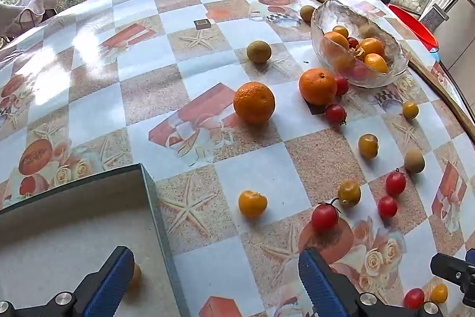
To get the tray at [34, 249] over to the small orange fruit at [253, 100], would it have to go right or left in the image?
right

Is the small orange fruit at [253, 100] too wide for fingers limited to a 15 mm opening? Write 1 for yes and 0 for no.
1

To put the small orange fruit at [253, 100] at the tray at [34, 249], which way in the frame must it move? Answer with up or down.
down

